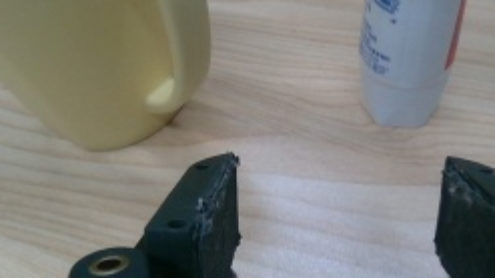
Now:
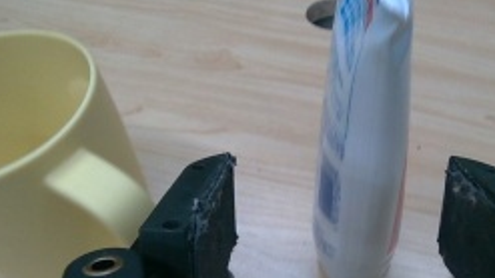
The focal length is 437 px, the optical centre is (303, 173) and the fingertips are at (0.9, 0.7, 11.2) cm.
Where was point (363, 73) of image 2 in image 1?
out of view
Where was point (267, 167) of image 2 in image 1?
[301, 28]
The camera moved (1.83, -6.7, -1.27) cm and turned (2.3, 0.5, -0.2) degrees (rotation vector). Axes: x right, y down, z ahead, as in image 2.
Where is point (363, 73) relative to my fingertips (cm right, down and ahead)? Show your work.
Same point in image 1: out of view, so can't triangulate
Depth by eye ≈ 11.0 cm
Right of the camera = (x - centre x) * depth / focal length = (363 - 303) * 11.0 / 437 = 1.5 cm
Down from the camera = (y - centre y) * depth / focal length = (73 - 173) * 11.0 / 437 = -2.5 cm
From the fingertips = (right, down, depth) - fingertips = (1.5, -2.5, 11.0) - (0.9, 0.7, 11.2) = (0.6, -3.2, -0.2) cm
Is that point where the fingertips would close? no
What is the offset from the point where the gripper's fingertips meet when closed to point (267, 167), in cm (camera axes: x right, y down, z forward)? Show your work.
Same point in image 1: (301, 28)
Lens distortion: small
Without the rotation = (301, 28) rotated by (-2.3, -0.5, 0.2) degrees = (298, 47)
Parallax in y = 47 - 167 = -120 px
Pixels from centre = 47 - 173 = -126 px
Depth = (focal length * move down - pixels from centre * move ahead) / parallax = (437 * (-6.7) - (-126) * (-1.27)) / (-120) = (-2927.9 - 160.02) / (-120) = -3087.92 / (-120) = 25.7 cm
Right of the camera = (x - centre x) * depth / focal length = (267 - 303) * 25.7 / 437 = -2.1 cm
Down from the camera = (y - centre y) * depth / focal length = (167 - 173) * 25.7 / 437 = -0.4 cm
From the fingertips = (right, down, depth) - fingertips = (-2.1, -0.4, 25.7) - (0.9, 0.7, 11.2) = (-3.0, -1.1, 14.5) cm
Is that point where the fingertips would close? no
